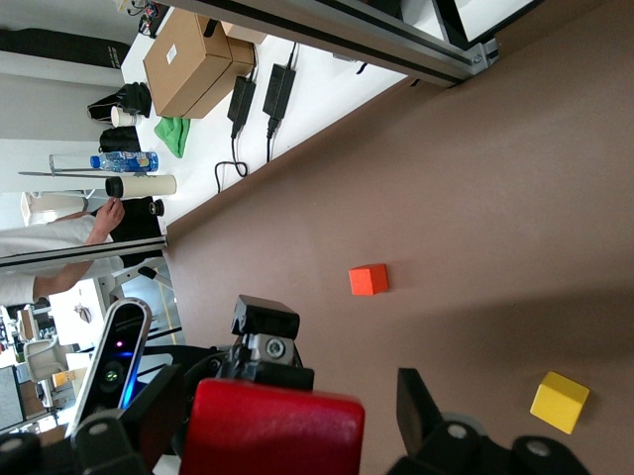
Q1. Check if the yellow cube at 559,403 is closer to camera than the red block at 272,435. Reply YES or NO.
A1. NO.

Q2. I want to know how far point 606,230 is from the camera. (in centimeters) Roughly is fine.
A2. 47

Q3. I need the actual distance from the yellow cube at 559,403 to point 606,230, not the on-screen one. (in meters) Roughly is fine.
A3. 0.23

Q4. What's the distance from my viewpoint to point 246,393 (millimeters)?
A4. 146

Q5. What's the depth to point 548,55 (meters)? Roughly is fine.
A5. 0.49

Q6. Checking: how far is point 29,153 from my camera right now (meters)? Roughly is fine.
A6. 2.32

